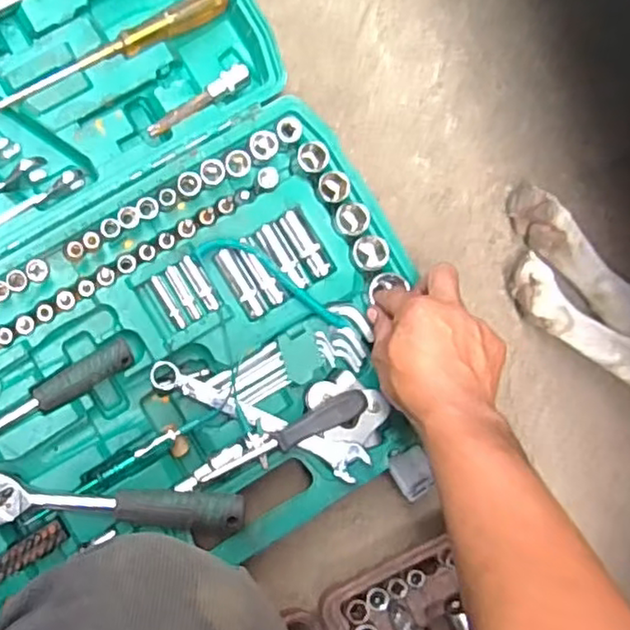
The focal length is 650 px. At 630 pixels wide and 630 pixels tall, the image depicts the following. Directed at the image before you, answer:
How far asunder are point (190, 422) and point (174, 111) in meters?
0.273

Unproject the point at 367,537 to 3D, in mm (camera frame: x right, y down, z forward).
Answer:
(38, 201, 611)

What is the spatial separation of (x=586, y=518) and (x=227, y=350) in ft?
1.299

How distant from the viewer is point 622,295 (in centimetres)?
68.2

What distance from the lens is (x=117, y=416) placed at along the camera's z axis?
54.3 centimetres

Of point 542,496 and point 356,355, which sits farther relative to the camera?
point 356,355

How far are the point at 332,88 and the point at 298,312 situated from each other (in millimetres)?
233

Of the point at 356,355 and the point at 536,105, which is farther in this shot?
the point at 536,105

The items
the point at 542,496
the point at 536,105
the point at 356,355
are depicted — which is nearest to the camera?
the point at 542,496

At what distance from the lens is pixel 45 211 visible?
0.523 metres

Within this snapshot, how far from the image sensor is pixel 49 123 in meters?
0.529

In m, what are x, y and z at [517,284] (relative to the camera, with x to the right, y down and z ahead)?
(0.170, -0.027, 0.661)

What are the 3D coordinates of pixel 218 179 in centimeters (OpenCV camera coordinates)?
(-9.0, -11.8, 56.7)

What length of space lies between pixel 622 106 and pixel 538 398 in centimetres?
29.7

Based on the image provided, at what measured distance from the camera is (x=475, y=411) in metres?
0.481

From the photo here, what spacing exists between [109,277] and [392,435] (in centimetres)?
27.8

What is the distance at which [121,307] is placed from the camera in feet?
1.753

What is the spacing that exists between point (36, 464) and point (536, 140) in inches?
22.22

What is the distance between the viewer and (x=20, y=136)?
0.538 meters

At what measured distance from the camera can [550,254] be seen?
67.9 cm

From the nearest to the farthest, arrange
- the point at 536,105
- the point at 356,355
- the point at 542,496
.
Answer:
the point at 542,496, the point at 356,355, the point at 536,105

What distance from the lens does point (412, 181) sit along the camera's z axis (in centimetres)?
66.9
